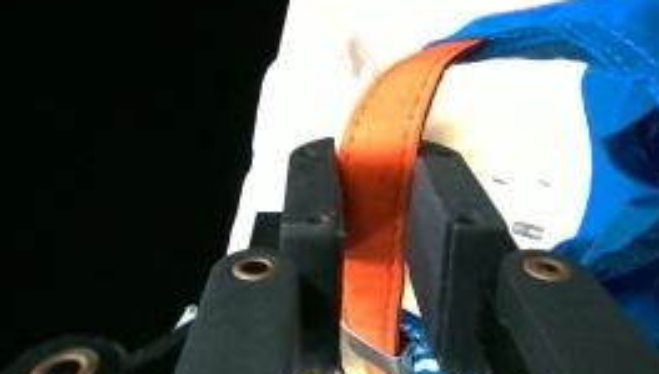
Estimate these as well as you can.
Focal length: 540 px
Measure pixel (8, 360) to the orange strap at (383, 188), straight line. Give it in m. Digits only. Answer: 1.304
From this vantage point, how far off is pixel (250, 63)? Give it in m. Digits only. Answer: 1.488
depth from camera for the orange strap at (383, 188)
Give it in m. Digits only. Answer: 0.108
